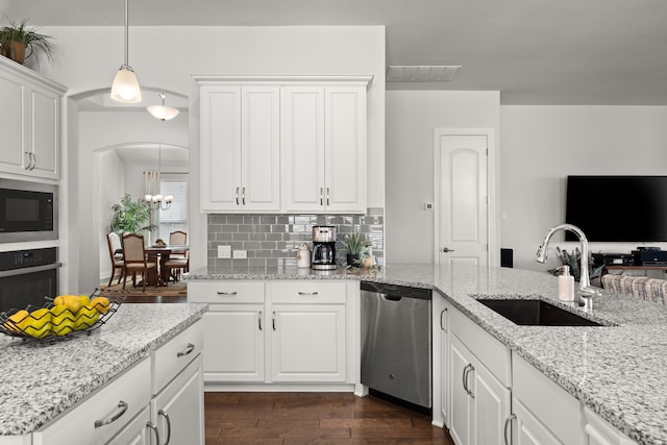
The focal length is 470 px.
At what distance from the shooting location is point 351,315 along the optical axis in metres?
3.45

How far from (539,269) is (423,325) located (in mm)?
4011

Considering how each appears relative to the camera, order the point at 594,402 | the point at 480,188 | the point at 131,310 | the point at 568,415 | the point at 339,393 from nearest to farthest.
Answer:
the point at 594,402 < the point at 568,415 < the point at 131,310 < the point at 339,393 < the point at 480,188

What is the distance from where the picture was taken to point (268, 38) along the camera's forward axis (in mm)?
3967

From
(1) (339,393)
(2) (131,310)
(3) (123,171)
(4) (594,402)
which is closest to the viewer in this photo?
(4) (594,402)

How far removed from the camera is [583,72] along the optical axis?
505 centimetres

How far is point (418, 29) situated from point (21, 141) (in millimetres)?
3201

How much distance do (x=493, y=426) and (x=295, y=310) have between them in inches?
72.9

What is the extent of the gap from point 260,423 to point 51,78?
3.28 metres

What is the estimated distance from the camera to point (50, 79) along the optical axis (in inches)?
144

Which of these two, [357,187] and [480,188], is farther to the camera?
[480,188]

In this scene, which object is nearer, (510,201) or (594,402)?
(594,402)

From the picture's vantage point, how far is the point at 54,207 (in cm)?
373

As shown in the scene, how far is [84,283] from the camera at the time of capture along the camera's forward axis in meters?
7.17

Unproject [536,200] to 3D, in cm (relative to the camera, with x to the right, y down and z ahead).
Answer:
(276, -30, 636)

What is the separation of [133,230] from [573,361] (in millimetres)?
10563

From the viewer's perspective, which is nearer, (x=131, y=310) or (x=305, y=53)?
(x=131, y=310)

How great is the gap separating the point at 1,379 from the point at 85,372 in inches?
7.4

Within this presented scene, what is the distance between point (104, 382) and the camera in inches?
48.6

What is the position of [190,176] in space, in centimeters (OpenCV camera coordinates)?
(-124, -40, 403)

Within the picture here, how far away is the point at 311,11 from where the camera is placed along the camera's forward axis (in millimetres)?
3676

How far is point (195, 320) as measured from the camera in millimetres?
2008

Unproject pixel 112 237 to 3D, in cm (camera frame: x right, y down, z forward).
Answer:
(-479, 32, 1010)
